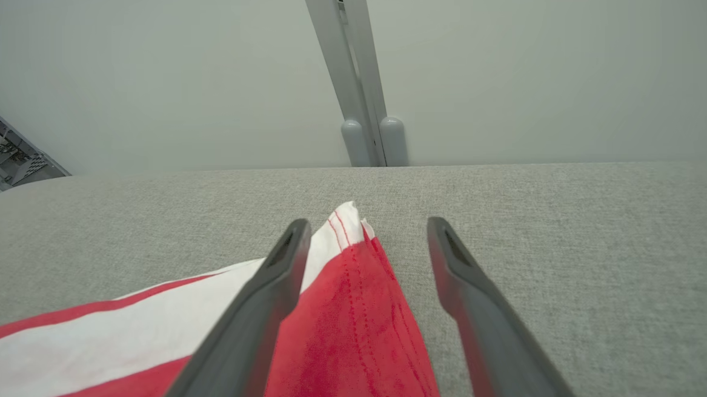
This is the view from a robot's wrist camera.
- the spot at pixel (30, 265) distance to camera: 0.249 m.
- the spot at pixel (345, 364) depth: 0.128 m.
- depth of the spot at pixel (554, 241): 0.164 m.
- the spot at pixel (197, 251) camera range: 0.216 m.
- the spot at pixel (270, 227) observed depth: 0.221 m.
